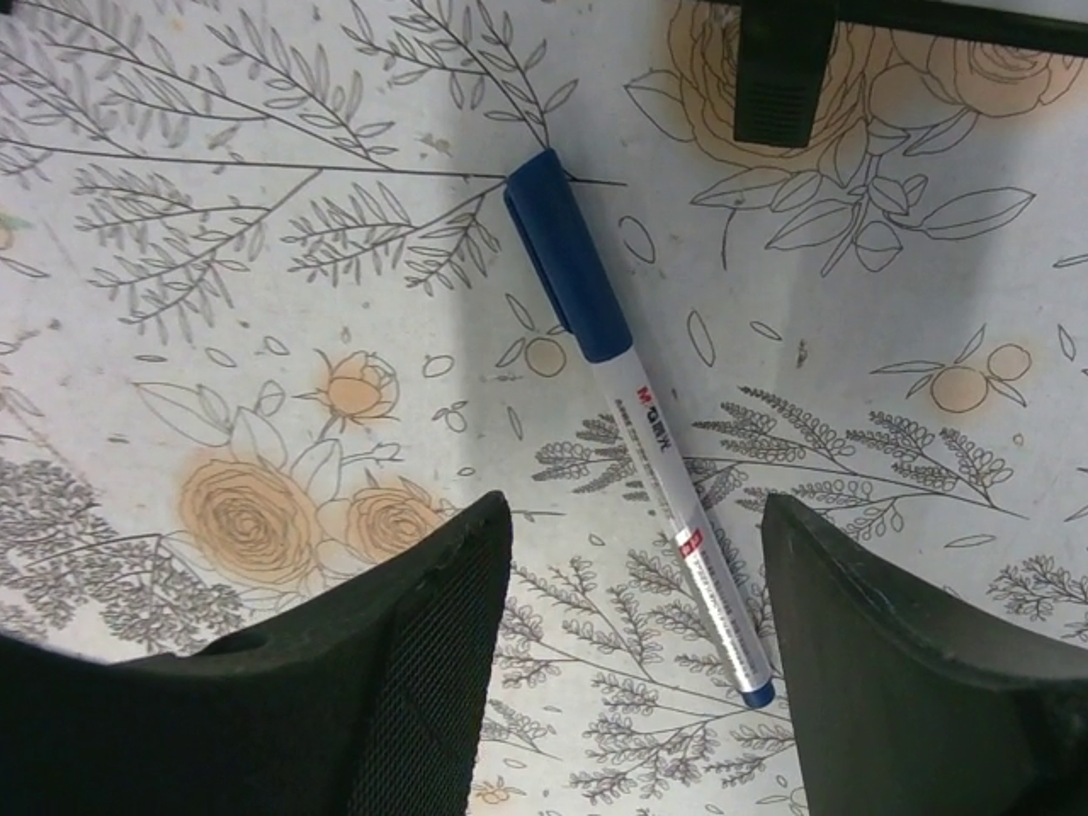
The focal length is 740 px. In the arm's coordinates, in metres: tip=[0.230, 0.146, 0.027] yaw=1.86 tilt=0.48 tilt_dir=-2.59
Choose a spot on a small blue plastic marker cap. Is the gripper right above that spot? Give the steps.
Small blue plastic marker cap: pixel (759, 697)
Spot straight below the gripper: (651, 462)
Error right in the picture ≈ 0.028 m
Error up in the picture ≈ -0.067 m
Picture right, in the arm's axes = (cos(yaw), sin(yaw)) = (cos(1.86), sin(1.86)) = (-0.285, 0.958)
Picture up, in the arm's axes = (-sin(yaw), cos(yaw)) = (-0.958, -0.285)
Move = error right · picture right + error up · picture up = 0.028 · (-0.285, 0.958) + (-0.067) · (-0.958, -0.285) = (0.056, 0.046) m
Target = tip + move = (0.230, 0.146) + (0.056, 0.046) = (0.286, 0.192) m
Distance to move = √(0.056² + 0.046²) = 0.072 m
Lined up (within 0.02 m)? 0.072 ≥ 0.02, so no
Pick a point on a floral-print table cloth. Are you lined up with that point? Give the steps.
Floral-print table cloth: pixel (993, 310)
Spot straight below the gripper: (651, 462)
Error right in the picture ≈ 0.069 m
Error up in the picture ≈ 0.037 m
Picture right, in the arm's axes = (cos(yaw), sin(yaw)) = (cos(1.86), sin(1.86)) = (-0.285, 0.958)
Picture up, in the arm's axes = (-sin(yaw), cos(yaw)) = (-0.958, -0.285)
Move = error right · picture right + error up · picture up = 0.069 · (-0.285, 0.958) + 0.037 · (-0.958, -0.285) = (-0.055, 0.056) m
Target = tip + move = (0.230, 0.146) + (-0.055, 0.056) = (0.175, 0.202) m
Distance to move = √((-0.055)² + 0.056²) = 0.078 m
Lined up (within 0.02 m)? 0.078 ≥ 0.02, so no
